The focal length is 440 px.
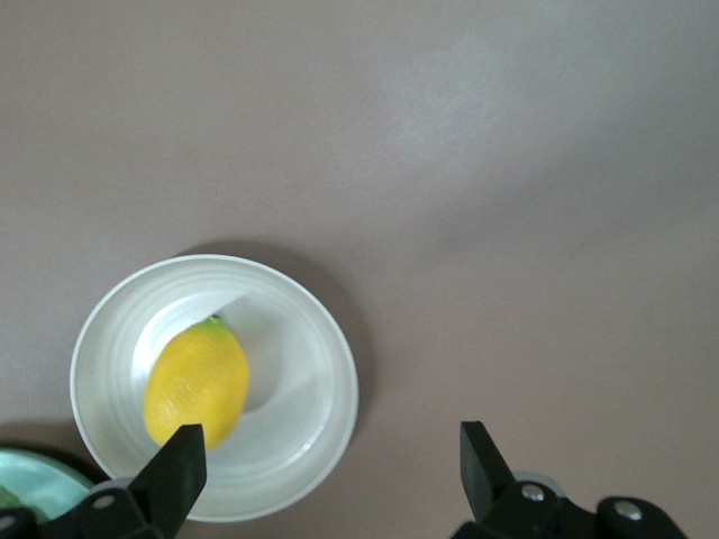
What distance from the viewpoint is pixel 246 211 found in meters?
0.314

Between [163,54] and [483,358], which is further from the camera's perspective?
[483,358]

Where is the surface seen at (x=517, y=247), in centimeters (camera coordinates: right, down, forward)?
(11.6, -1.8, 32.4)

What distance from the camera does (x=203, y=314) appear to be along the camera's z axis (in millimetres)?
319

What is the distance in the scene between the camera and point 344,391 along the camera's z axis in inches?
12.80

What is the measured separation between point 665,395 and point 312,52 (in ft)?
1.240

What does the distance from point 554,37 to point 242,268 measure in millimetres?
271

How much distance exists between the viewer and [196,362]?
28.7 centimetres

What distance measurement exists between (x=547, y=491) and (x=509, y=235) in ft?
0.791

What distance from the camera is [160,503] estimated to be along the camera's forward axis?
11.6 centimetres

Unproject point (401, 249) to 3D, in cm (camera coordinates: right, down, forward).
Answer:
(2.9, -1.6, 32.2)

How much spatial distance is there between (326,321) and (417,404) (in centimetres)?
10.1

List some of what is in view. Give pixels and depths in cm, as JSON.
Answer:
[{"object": "yellow lemon", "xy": [198, 383], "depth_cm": 28.2}, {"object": "beige plate", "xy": [303, 337], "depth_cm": 32.3}]

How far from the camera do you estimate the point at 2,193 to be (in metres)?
0.307

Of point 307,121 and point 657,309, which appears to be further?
point 657,309

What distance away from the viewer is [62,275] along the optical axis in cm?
31.9

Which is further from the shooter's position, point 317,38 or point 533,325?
point 533,325

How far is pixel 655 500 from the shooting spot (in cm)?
36.2
